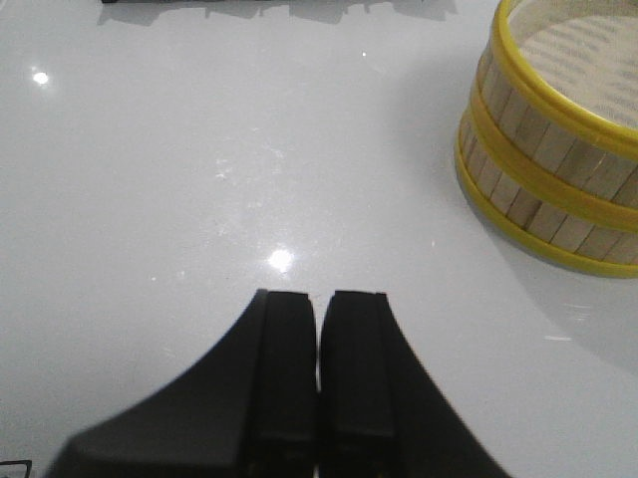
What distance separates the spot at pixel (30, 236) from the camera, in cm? 38.6 cm
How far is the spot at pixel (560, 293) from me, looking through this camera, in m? 0.352 m
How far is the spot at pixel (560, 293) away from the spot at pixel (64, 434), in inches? 13.4 in
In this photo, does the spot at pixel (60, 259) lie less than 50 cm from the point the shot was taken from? yes
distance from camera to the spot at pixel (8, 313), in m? 0.348 m
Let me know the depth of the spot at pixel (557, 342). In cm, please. 33.1 cm
